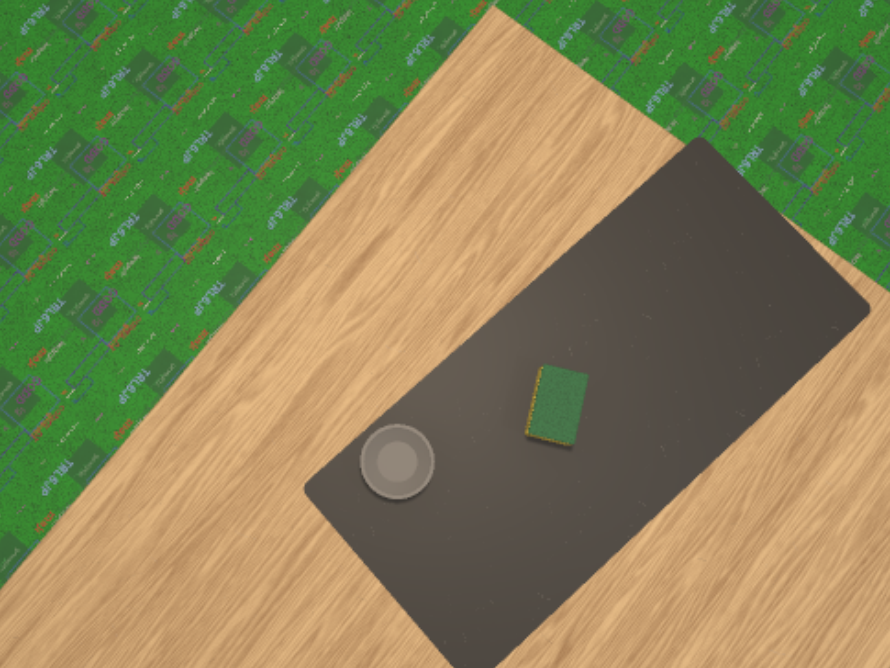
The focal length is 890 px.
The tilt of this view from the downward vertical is 10°.
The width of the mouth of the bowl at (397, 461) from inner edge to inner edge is 0.079 meters.
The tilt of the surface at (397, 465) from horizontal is 0°.
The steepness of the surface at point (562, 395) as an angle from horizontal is 0°.
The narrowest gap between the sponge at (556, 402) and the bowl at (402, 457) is 0.114 meters.
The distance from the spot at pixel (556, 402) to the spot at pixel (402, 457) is 0.194 meters.
